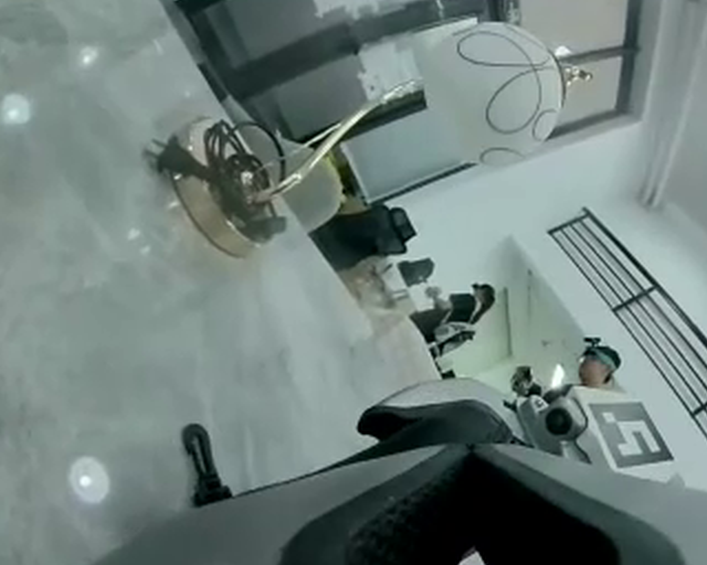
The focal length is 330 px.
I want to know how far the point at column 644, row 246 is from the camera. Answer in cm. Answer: 318.2 centimetres.
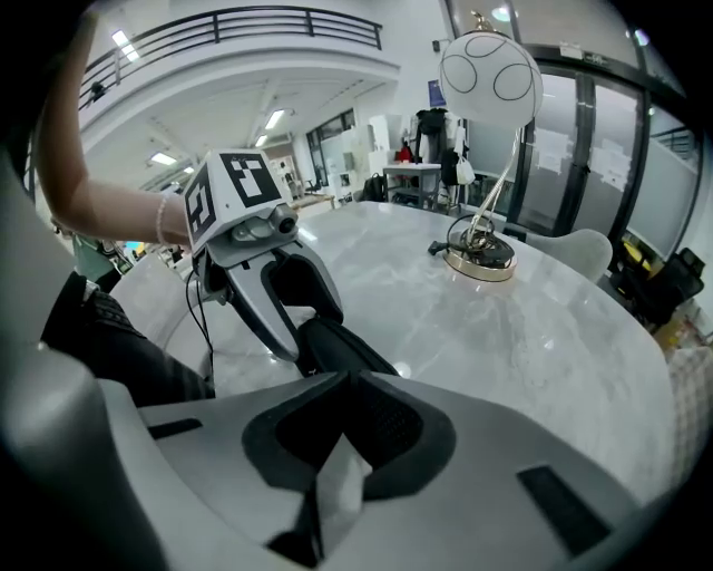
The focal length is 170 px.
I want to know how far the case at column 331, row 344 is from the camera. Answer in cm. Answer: 13.4 centimetres.
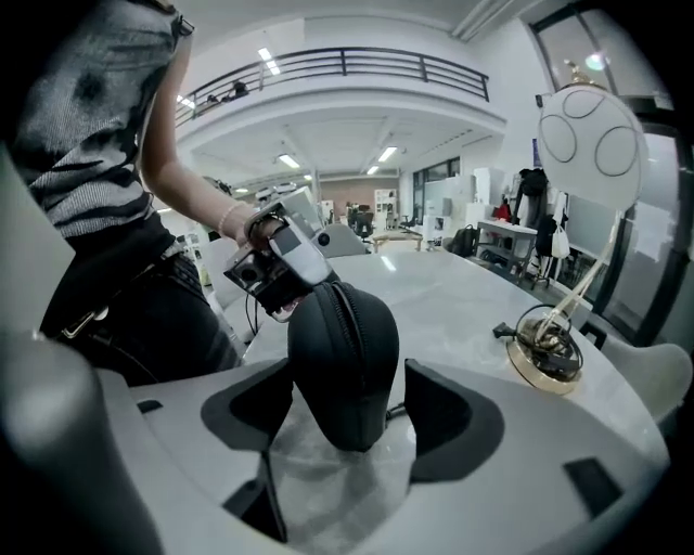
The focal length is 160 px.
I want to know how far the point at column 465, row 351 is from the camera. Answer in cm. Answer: 20.6 centimetres.
